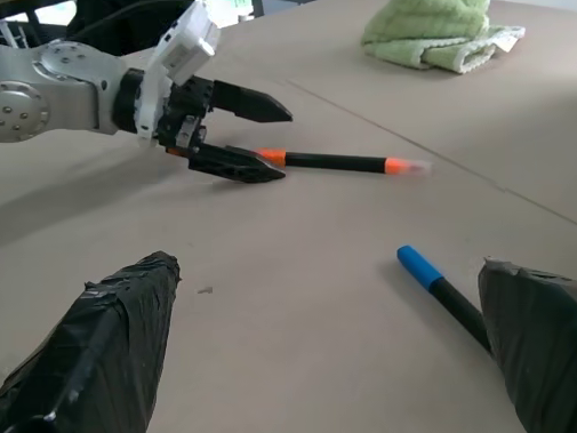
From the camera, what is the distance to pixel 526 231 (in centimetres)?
27.7

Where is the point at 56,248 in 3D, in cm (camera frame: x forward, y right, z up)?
(32.3, -16.9, -2.3)

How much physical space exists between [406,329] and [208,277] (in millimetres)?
122

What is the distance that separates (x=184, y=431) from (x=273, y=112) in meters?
0.271

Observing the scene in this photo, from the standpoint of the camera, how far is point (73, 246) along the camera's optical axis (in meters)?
0.322

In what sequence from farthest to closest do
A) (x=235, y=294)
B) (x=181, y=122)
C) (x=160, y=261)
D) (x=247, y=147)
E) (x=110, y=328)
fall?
(x=247, y=147) > (x=181, y=122) > (x=235, y=294) > (x=160, y=261) > (x=110, y=328)

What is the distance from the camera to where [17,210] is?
371 mm

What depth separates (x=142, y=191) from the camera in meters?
0.369

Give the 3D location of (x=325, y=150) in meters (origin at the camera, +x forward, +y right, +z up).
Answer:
(0.386, 0.031, 0.056)

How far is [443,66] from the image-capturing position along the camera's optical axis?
0.477 m

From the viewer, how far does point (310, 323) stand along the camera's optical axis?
0.241m

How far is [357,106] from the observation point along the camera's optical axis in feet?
1.470

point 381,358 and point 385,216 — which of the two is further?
point 385,216

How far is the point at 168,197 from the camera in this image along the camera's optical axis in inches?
14.07

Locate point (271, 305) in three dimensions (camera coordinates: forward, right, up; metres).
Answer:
(0.255, -0.010, -0.051)

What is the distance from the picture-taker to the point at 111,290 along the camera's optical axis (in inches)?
2.99

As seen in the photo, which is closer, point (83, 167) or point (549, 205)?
point (549, 205)

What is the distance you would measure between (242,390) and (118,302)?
157 mm

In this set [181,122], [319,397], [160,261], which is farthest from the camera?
[181,122]

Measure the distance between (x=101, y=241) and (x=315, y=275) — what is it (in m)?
0.162

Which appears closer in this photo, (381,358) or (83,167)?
(381,358)

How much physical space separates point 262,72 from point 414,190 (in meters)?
0.308

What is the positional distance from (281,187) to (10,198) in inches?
9.46
